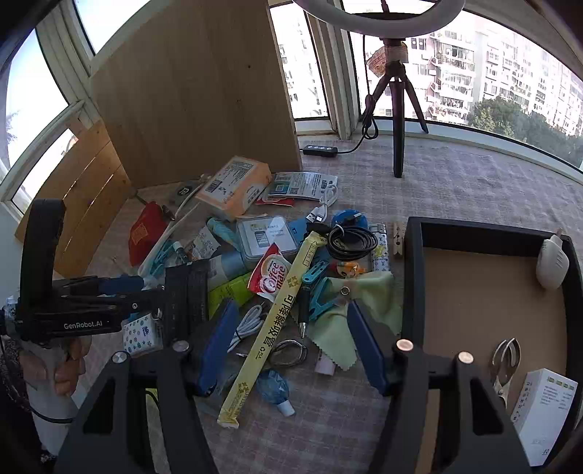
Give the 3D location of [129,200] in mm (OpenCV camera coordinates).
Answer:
(-485, -131, 534)

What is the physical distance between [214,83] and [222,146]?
0.133 metres

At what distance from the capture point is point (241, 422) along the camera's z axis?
0.194 meters

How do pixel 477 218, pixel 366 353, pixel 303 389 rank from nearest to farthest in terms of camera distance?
pixel 366 353, pixel 303 389, pixel 477 218

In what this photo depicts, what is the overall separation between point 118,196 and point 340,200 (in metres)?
0.649

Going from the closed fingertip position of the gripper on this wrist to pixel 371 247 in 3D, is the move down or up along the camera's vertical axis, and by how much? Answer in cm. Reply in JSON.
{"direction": "up", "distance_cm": 3.3}

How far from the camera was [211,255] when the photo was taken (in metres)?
0.327

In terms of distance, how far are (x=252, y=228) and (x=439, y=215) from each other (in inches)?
10.91

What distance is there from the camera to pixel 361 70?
1.070ft

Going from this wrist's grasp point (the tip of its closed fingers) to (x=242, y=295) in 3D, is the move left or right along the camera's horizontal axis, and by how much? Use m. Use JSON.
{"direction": "left", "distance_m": 0.063}

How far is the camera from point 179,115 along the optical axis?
358 millimetres

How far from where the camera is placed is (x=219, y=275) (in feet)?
0.945

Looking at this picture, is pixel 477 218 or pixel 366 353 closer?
pixel 366 353

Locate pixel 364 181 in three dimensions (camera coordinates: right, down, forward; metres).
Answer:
(0.122, -0.106, 0.354)

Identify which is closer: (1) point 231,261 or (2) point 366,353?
(2) point 366,353

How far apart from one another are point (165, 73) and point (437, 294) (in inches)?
22.51

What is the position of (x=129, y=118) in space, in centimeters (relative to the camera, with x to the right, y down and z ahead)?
(-39.4, -30.6, 37.4)

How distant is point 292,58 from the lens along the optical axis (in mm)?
352

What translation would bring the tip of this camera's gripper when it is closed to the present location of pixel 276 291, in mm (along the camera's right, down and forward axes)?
(-19, 17, 122)

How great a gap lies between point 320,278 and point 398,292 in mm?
97

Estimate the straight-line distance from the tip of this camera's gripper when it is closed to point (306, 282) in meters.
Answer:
0.116

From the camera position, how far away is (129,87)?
0.311m

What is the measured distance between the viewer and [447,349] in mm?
182

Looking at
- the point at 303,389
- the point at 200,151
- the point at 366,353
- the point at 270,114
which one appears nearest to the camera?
the point at 366,353

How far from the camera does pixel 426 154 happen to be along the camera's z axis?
0.362m

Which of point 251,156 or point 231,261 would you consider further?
point 251,156

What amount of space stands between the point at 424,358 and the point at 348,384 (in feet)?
0.570
